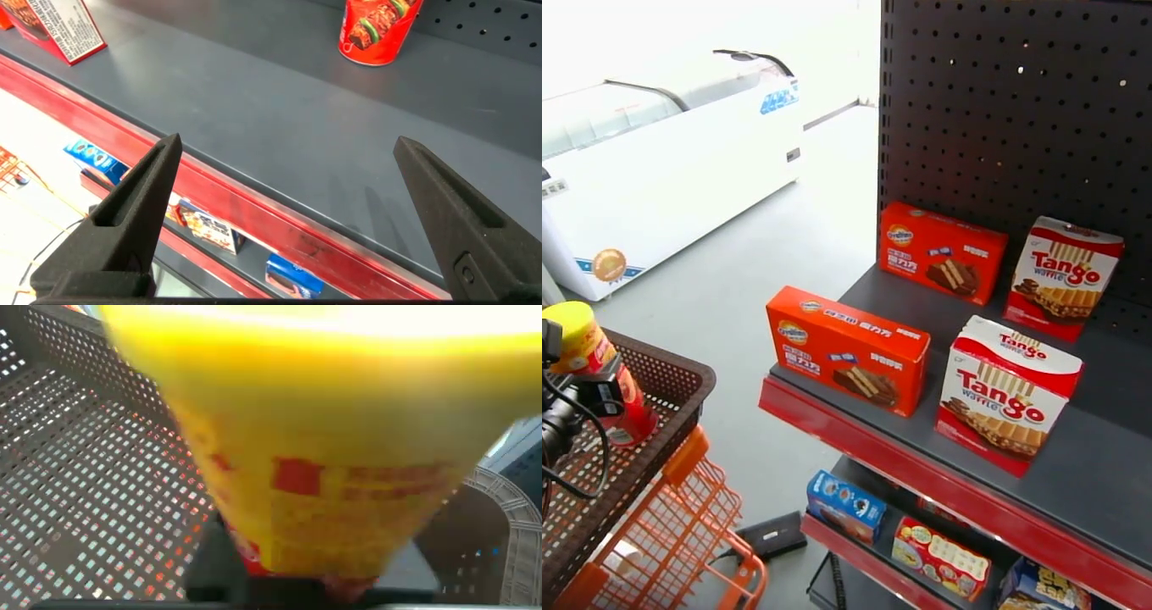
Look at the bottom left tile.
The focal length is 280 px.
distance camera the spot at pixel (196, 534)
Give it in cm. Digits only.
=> 22.7
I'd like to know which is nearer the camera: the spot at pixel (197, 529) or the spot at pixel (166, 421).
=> spot at pixel (197, 529)
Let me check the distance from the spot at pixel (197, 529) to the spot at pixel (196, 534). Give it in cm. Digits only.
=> 0.4
